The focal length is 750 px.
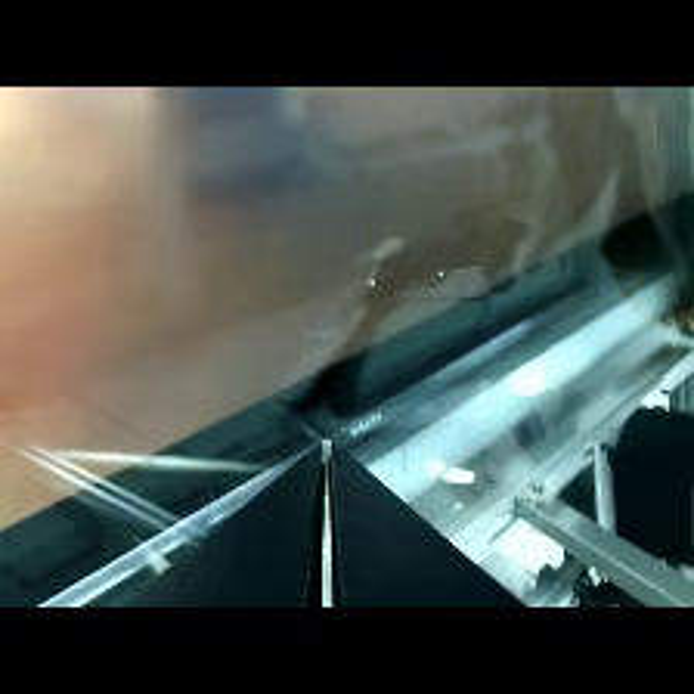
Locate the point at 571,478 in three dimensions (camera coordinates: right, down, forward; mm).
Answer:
(207, 100, 622)

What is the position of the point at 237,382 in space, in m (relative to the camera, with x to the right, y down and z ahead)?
(-0.045, 0.012, 0.387)

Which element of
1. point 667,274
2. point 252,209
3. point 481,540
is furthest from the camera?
point 667,274

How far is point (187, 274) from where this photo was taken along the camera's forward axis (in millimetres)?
354

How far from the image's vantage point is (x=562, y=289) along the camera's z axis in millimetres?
626

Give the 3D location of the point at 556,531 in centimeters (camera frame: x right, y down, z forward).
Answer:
(16.3, 12.1, 52.2)

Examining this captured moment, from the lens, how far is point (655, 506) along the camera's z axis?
0.646 meters

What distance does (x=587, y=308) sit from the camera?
2.143 feet

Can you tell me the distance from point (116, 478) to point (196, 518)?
6.1 cm

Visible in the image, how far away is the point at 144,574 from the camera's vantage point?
1.254ft

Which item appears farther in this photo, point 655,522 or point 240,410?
point 655,522

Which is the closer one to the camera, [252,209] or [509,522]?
[252,209]

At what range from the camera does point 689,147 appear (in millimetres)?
748

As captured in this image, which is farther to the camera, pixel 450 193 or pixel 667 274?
pixel 667 274

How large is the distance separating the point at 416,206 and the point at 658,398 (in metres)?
0.387

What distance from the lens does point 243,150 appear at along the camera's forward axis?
37.1 centimetres

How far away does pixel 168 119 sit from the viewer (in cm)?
34.0

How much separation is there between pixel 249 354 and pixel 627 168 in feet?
1.475

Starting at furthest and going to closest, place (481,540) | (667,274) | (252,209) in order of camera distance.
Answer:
(667,274), (481,540), (252,209)

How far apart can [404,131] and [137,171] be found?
0.188 metres

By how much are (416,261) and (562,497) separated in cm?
26.4

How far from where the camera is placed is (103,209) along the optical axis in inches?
12.63

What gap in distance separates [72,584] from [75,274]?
0.150m
